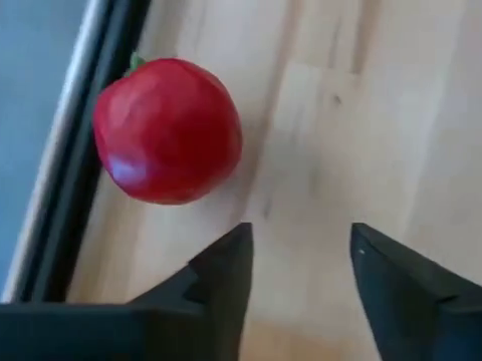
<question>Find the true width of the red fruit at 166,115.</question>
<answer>I'd put it at 6.3 cm.</answer>
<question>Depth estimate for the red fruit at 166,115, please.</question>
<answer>About 13.5 cm.</answer>
